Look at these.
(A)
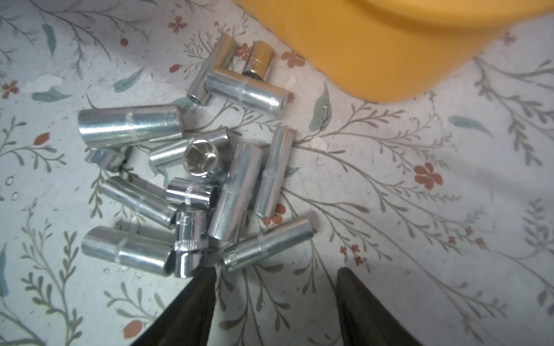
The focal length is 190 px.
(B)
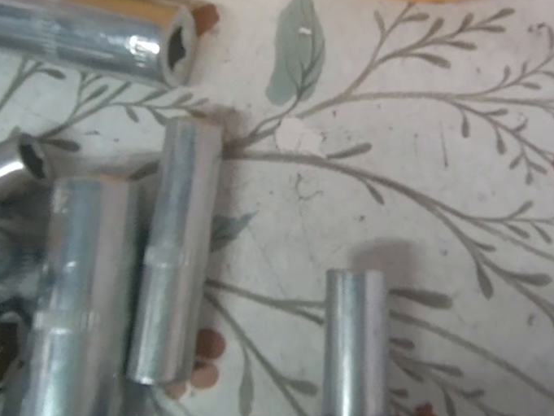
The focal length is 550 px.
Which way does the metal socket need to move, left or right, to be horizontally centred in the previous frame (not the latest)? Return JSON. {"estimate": "right"}
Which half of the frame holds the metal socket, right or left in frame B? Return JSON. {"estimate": "left"}
